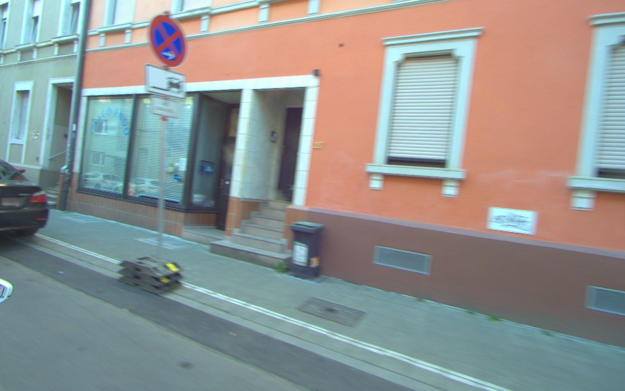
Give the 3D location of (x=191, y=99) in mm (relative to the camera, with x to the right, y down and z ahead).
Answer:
(-1633, -1346, 4292)

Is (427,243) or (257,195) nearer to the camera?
(427,243)

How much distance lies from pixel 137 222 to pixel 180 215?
154cm

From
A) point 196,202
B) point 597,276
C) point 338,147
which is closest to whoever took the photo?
point 597,276

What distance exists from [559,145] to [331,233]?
3604 millimetres

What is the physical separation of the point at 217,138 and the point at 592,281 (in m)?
7.78

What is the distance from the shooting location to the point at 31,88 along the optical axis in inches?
434

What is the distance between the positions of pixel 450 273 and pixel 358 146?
8.30ft

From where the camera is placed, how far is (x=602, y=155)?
4.32 meters

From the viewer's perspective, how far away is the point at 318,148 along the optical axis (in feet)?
19.9

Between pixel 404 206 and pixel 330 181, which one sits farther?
pixel 330 181

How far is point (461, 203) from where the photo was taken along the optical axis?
16.4 ft

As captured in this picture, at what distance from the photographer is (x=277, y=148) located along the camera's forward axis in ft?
25.4

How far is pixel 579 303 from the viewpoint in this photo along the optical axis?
4.19 metres

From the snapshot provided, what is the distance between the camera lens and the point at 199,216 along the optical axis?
793 centimetres

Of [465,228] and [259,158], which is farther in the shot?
[259,158]

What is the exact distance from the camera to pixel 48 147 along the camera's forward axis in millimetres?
10557

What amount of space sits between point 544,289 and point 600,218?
1149 mm

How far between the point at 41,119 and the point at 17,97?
6.92 feet

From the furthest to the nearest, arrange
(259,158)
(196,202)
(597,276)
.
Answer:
(196,202), (259,158), (597,276)

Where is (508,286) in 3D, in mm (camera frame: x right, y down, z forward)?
(2755, 1120, 4547)

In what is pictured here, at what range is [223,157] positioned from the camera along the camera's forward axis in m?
8.33

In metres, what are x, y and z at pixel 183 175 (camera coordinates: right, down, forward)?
(-3.19, -0.69, 7.86)
